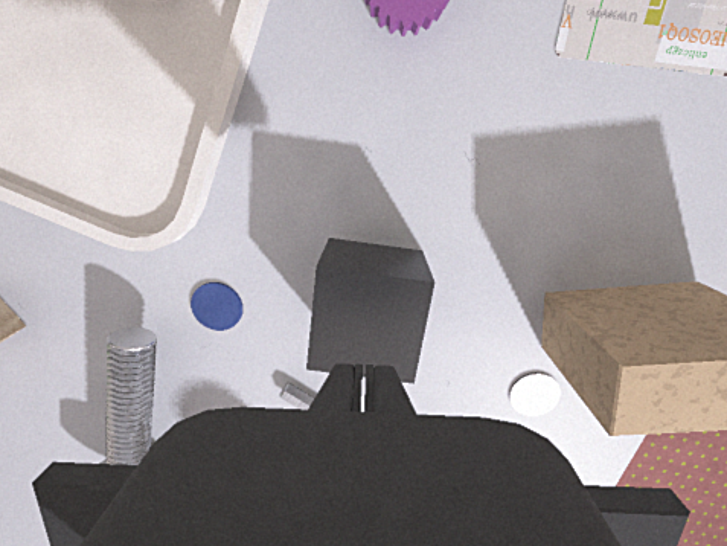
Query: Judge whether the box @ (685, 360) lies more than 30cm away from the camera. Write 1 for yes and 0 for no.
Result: 0
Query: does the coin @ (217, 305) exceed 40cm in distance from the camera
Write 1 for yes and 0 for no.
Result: 0
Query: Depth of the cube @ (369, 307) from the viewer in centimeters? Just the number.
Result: 15.2
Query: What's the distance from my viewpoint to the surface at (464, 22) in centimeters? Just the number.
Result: 16.0
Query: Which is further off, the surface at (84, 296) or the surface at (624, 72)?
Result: surface at (84, 296)
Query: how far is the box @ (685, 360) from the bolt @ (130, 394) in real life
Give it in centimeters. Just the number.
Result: 21.5
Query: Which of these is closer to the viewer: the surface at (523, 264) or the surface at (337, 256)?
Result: surface at (337, 256)
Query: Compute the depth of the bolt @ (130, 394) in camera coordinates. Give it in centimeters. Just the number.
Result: 18.6
